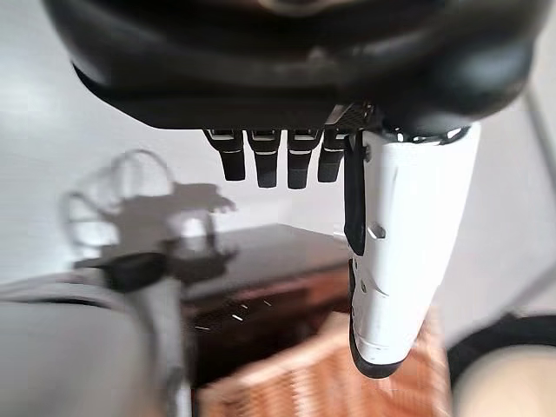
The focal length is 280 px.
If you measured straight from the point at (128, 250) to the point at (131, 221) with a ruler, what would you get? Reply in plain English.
Straight-line distance, the point at (128, 250) to the point at (131, 221): 2.2 in.
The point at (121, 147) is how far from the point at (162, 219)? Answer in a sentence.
Taking depth into account, the point at (162, 219) and the point at (121, 147) are 6.5 in apart.
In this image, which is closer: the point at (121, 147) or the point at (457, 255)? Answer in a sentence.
Measured from the camera, the closer of the point at (121, 147) and the point at (457, 255) is the point at (121, 147).
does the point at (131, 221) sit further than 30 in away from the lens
No
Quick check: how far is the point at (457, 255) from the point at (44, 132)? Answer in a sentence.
The segment joining the point at (457, 255) and the point at (44, 132) has a length of 46.0 in.
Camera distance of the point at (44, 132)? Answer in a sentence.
The camera is separated from the point at (44, 132) by 20.5 in.
